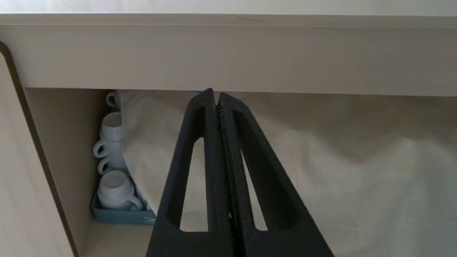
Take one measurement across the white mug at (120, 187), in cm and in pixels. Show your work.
Actual size ~ 7.6 cm
Endpoints: (120, 171), (120, 209)
Size in pixels = 209 - 171 = 38 px
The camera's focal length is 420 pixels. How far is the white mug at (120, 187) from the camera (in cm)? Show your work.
Distance from the camera = focal length * actual size / size in pixels = 420 * 7.6 / 38 = 84.0 cm
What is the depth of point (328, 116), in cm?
75.9
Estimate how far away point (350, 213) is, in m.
0.736
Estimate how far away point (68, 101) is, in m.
0.712
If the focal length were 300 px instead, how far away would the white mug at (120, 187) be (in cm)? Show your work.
Distance from the camera = focal length * actual size / size in pixels = 300 * 7.6 / 38 = 60.0 cm
